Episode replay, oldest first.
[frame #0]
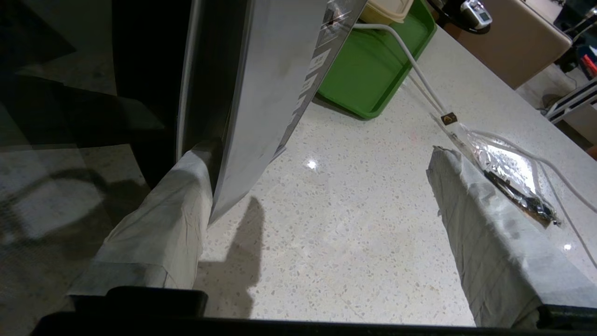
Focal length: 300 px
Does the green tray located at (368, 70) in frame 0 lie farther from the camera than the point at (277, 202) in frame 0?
Yes
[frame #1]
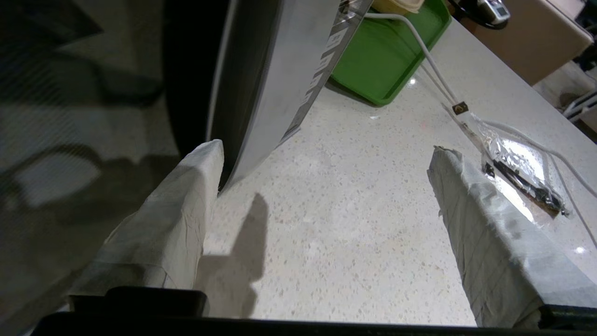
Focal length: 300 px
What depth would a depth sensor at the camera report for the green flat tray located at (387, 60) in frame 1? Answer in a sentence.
The camera depth at the green flat tray located at (387, 60) in frame 1 is 45.3 centimeters.
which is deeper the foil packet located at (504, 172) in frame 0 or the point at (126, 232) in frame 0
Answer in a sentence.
Out of the foil packet located at (504, 172) in frame 0 and the point at (126, 232) in frame 0, the one further from the camera is the foil packet located at (504, 172) in frame 0.
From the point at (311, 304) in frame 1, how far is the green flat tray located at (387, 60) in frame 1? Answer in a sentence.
A straight line from the point at (311, 304) in frame 1 to the green flat tray located at (387, 60) in frame 1 would be 36.2 centimeters long.
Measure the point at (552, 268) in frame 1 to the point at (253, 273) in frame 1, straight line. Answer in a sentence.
The segment joining the point at (552, 268) in frame 1 and the point at (253, 273) in frame 1 has a length of 21.9 centimeters.
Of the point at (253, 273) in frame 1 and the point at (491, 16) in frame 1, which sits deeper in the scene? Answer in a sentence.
When the point at (253, 273) in frame 1 and the point at (491, 16) in frame 1 are compared by camera distance, the farther is the point at (491, 16) in frame 1.
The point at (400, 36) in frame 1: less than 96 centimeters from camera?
Yes
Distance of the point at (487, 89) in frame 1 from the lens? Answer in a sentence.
Seen from the camera, the point at (487, 89) in frame 1 lies at a depth of 51.3 centimeters.
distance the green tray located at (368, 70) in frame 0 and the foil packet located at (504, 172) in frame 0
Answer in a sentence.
The green tray located at (368, 70) in frame 0 and the foil packet located at (504, 172) in frame 0 sit about 25.0 centimeters from each other.
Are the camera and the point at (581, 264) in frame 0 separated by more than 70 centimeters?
No
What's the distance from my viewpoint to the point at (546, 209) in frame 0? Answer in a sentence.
From the lens, the point at (546, 209) in frame 0 is about 42.5 centimeters away.
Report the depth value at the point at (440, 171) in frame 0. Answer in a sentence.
The range from the camera to the point at (440, 171) in frame 0 is 11.5 centimeters.
